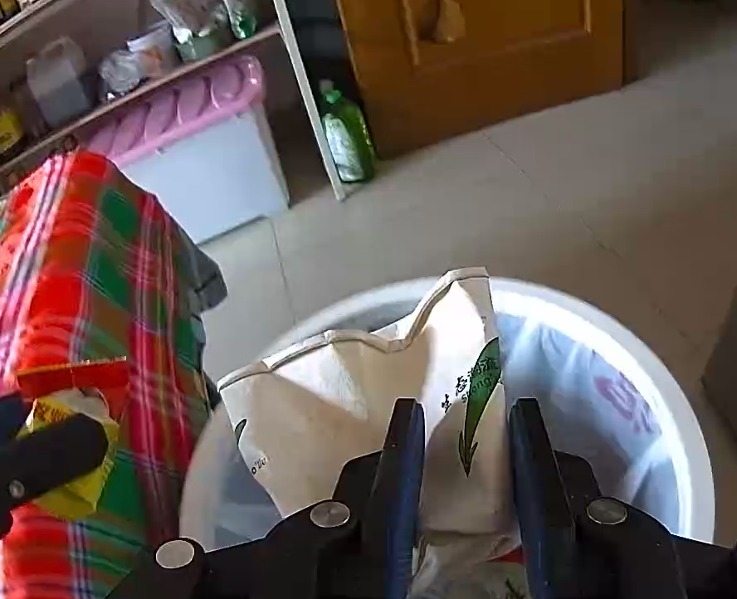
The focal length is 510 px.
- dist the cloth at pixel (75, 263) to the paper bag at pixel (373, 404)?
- The 3D distance between the cloth at pixel (75, 263) and the paper bag at pixel (373, 404) comes to 32.2 cm.
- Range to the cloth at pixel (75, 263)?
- The camera depth at the cloth at pixel (75, 263) is 35.3 cm.
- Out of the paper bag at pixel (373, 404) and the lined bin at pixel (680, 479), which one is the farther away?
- Of the two, the paper bag at pixel (373, 404) and the lined bin at pixel (680, 479), the farther is the lined bin.
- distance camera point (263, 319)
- The camera is separated from point (263, 319) by 100.8 cm.
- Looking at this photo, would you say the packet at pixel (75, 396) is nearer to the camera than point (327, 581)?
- no
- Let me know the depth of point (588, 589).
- From the viewpoint of this photo, point (588, 589) is 6.1 cm away.
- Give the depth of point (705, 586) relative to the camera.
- The distance from the camera to point (705, 586) comes out to 5.6 cm.
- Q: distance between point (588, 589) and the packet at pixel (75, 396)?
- The distance separating point (588, 589) and the packet at pixel (75, 396) is roughly 16.4 cm.
